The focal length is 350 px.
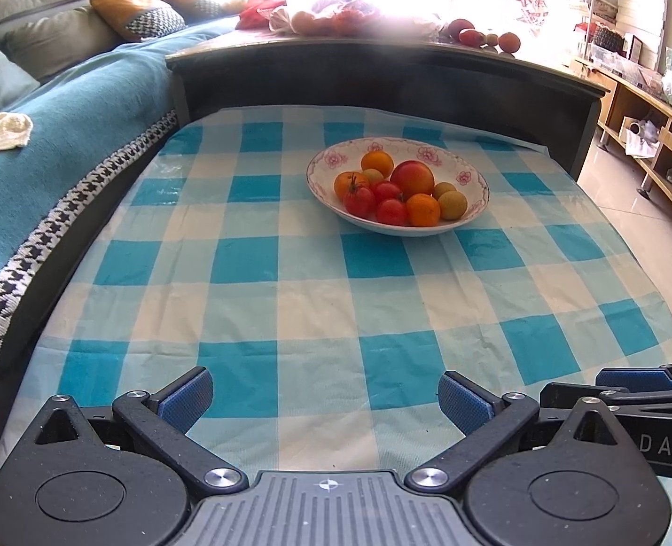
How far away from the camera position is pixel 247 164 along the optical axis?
1.359 feet

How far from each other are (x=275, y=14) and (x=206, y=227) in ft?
1.252

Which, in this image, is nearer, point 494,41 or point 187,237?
point 187,237

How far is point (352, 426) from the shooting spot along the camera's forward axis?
0.197 m

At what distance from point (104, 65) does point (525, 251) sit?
0.662m

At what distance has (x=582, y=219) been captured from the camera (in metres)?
0.346

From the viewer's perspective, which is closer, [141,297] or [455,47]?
[141,297]

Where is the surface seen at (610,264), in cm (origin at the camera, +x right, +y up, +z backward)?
(29.4, 1.4, -29.2)

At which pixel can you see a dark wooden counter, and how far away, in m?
(376, 78), 0.420 m

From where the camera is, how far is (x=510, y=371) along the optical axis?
0.222 m

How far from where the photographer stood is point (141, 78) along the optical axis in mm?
396

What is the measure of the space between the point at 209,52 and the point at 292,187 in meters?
0.220

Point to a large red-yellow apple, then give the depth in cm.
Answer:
(412,176), 32.8 cm

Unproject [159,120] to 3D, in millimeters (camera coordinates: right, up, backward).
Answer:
(-263, 233, -448)

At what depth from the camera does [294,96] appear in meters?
0.437

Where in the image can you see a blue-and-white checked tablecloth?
(281, 304)

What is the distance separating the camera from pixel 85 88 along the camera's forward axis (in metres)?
0.309

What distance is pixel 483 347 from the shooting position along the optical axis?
0.238 m

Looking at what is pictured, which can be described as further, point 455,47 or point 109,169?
point 455,47

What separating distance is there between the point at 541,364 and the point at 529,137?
402mm

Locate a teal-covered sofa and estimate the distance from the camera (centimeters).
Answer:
(61,130), 25.5 centimeters
